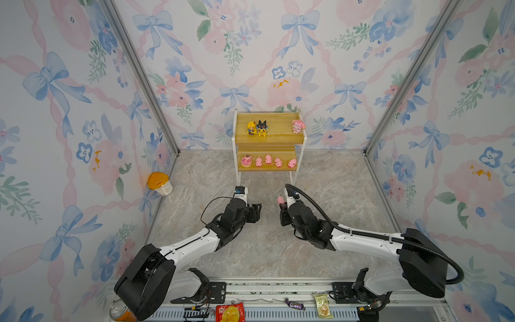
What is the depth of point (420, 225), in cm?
85.9
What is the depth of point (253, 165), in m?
0.946
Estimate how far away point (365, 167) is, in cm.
115.9
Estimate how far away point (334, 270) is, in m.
0.815
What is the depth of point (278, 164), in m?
0.932
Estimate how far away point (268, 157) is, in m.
0.954
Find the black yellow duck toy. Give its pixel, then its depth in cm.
(262, 128), 77.9 cm
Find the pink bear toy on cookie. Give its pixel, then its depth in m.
(246, 161), 0.927 m
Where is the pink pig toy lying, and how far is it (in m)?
(278, 163), 0.930 m
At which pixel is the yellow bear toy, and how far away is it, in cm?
(252, 128), 80.2 cm
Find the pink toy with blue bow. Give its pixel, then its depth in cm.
(298, 125), 78.8 cm
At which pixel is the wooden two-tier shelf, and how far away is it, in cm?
(272, 142), 80.3 cm
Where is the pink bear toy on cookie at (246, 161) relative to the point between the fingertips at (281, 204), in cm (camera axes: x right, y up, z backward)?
-15.4, 18.7, -8.0
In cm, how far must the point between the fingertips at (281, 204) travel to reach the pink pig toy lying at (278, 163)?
19.5
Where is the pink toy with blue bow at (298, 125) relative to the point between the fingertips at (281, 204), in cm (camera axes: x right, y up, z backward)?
5.9, 32.0, 5.9
